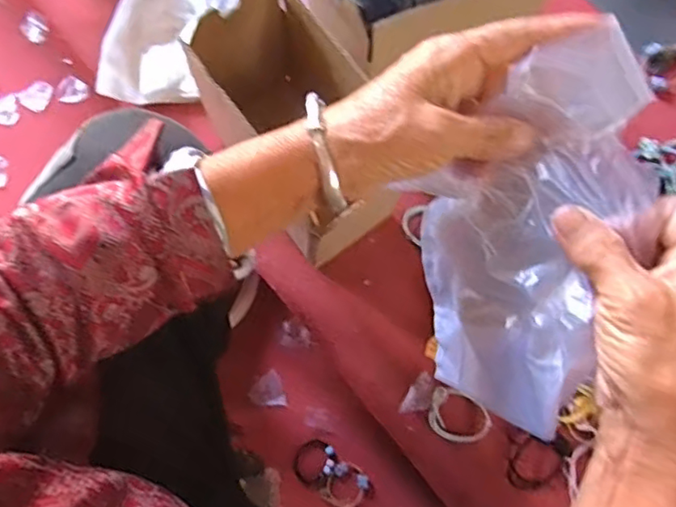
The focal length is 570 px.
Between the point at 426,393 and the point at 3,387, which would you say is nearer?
the point at 3,387

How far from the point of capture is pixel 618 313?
251mm

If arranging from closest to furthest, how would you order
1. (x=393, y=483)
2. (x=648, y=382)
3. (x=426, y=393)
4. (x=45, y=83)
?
(x=648, y=382)
(x=426, y=393)
(x=393, y=483)
(x=45, y=83)

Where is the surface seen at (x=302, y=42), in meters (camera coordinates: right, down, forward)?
(-0.036, -0.203, 0.549)

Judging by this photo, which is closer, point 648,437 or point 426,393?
point 648,437

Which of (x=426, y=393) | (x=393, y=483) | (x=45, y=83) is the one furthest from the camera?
(x=45, y=83)

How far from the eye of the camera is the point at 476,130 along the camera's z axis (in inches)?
10.60

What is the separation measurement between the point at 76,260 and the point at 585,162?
0.819 ft

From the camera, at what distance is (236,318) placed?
0.762 metres

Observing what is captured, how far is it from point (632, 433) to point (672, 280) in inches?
2.69

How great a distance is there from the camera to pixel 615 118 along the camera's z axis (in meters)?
0.274

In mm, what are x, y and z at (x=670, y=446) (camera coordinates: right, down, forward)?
(133, 78, 238)

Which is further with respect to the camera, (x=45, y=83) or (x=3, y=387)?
(x=45, y=83)

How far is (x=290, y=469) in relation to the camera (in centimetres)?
73.4

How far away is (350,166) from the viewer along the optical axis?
0.908 ft

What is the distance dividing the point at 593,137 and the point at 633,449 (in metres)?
0.141

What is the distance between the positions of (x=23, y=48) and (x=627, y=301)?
94.7 centimetres

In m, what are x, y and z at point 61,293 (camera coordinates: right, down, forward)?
(-0.139, 0.020, 0.280)

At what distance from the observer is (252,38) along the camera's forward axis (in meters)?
0.523

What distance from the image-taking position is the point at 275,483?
20.65 inches

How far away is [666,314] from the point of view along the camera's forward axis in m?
0.242

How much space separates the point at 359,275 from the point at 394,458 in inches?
10.43

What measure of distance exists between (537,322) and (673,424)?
0.068 m
